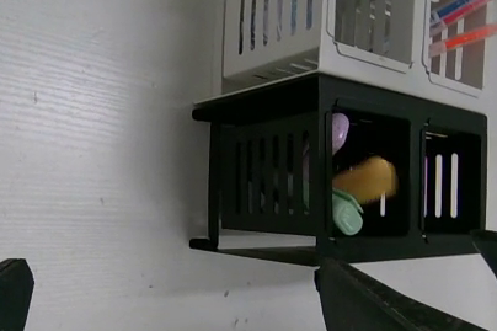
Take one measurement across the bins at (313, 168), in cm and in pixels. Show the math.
Actual size ≈ 20.9 cm
Endpoints: (209, 167), (485, 172)
Size in the image = √((485 − 209)² + (172 − 167)²) = 276 px
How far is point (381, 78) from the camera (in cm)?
29.4
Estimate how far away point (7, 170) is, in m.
0.299
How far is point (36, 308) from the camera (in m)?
0.311
